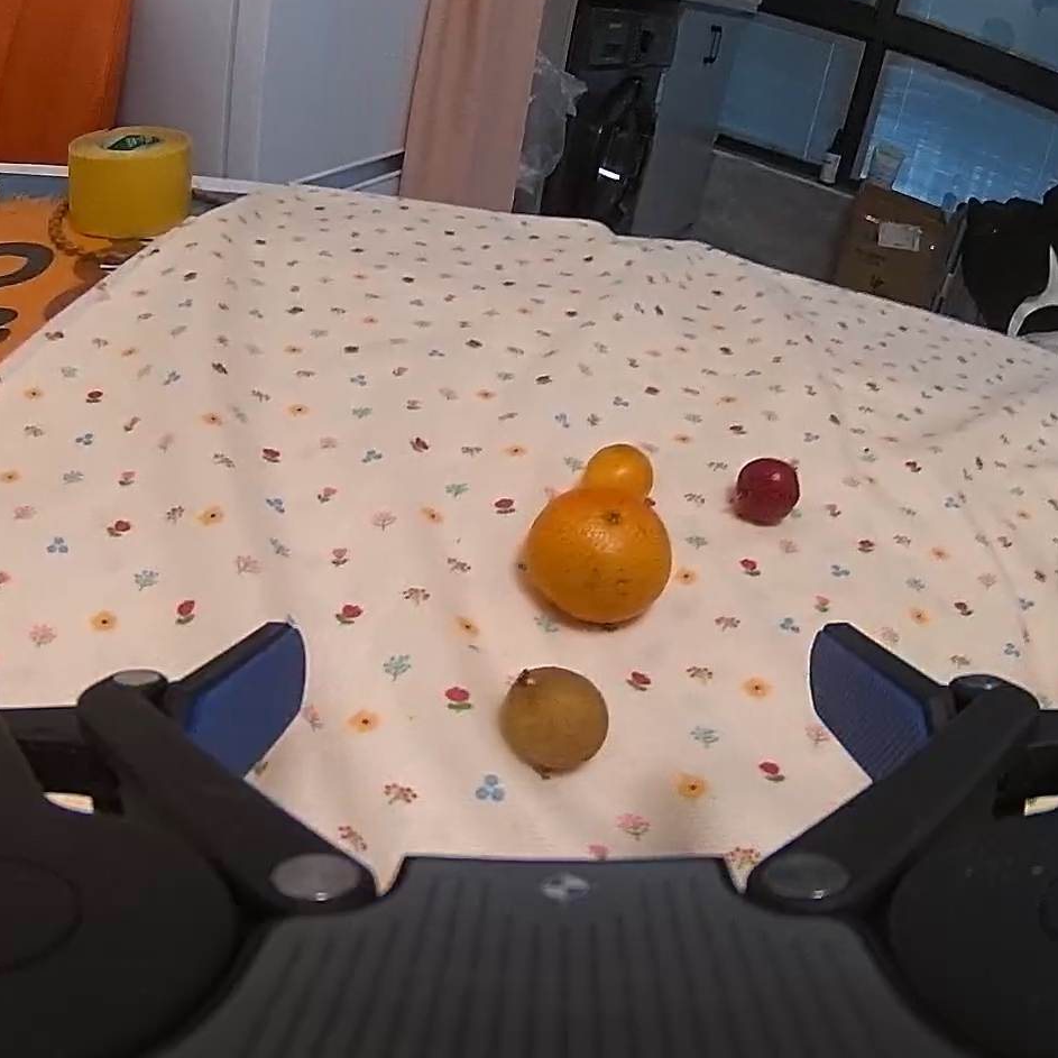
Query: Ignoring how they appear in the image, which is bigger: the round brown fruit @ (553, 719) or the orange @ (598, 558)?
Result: The orange.
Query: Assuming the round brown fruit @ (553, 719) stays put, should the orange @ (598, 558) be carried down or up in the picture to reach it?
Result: Down.
